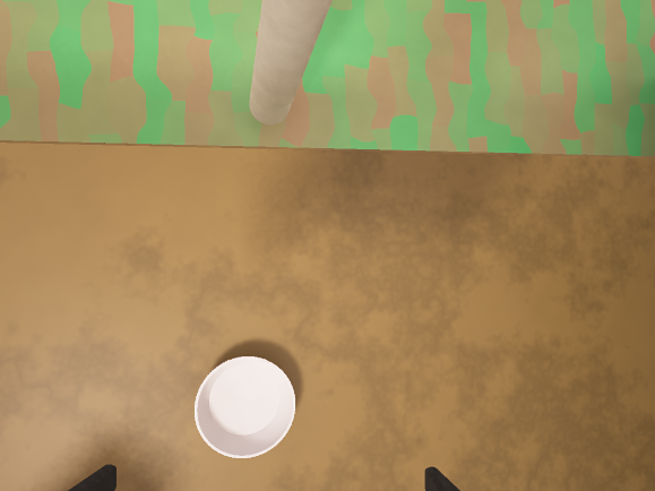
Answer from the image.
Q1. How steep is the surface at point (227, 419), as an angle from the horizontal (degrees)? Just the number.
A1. 0

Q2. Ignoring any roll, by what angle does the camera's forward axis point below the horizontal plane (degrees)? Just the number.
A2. 76

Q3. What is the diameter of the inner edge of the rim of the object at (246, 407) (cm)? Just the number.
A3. 5.5

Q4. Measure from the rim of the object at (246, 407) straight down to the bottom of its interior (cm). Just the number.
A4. 1.4

